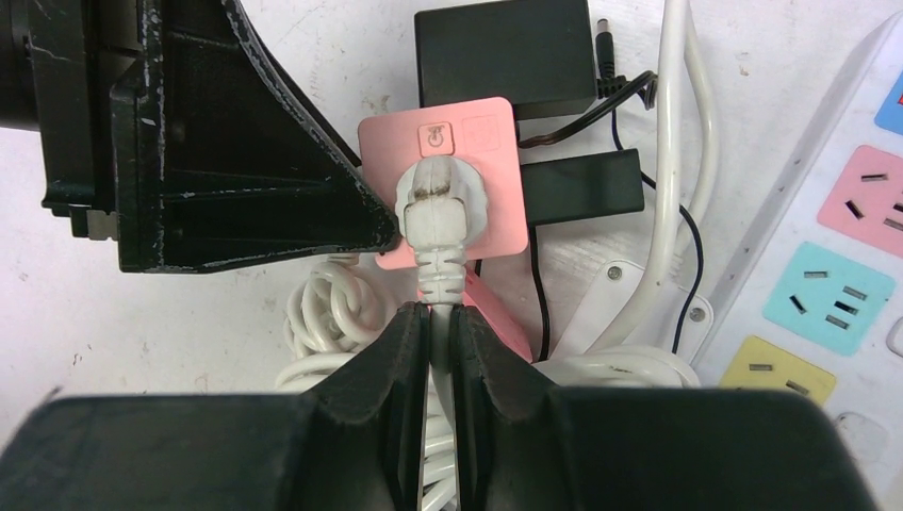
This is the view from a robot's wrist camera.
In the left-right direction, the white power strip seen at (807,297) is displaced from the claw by 6 inches to the right.
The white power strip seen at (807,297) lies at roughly 7 inches from the camera.
